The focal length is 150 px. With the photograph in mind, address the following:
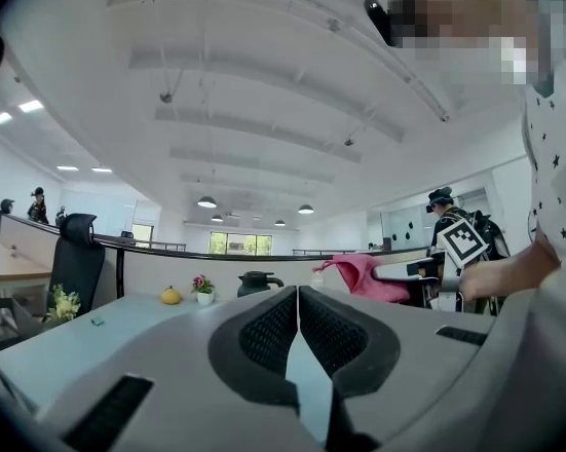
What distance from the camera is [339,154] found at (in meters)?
3.85

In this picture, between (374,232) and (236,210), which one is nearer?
(374,232)

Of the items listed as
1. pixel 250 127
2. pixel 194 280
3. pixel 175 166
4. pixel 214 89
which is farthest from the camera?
pixel 175 166

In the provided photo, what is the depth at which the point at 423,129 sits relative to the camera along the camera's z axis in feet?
7.56

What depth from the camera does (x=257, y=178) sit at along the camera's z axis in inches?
206.16

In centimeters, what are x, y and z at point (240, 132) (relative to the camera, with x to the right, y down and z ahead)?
(-98.7, -211.0, 311.0)

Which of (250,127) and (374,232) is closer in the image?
(250,127)

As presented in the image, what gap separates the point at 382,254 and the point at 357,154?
12.295 ft

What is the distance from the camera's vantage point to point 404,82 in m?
1.33

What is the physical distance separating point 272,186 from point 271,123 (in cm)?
283.2

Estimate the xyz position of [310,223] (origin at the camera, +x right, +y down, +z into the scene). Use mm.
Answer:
(1119, -97, 6203)

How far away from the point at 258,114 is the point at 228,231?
4374mm

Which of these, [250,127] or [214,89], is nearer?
[214,89]

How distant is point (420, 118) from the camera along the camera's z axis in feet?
6.72

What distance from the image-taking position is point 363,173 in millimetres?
4176

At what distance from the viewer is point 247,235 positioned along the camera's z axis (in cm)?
612.6

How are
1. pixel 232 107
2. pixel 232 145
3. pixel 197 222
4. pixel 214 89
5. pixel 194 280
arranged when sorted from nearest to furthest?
pixel 194 280 < pixel 214 89 < pixel 232 107 < pixel 232 145 < pixel 197 222

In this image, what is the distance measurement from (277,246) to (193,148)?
447.8 centimetres

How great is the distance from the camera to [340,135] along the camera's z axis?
10.680 ft

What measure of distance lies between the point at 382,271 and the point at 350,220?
196.12 inches

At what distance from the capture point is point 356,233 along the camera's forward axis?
4.51 meters

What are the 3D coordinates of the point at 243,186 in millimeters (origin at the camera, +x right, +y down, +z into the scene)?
(-1439, -1430, 5494)

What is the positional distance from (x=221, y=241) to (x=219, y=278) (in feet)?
18.00
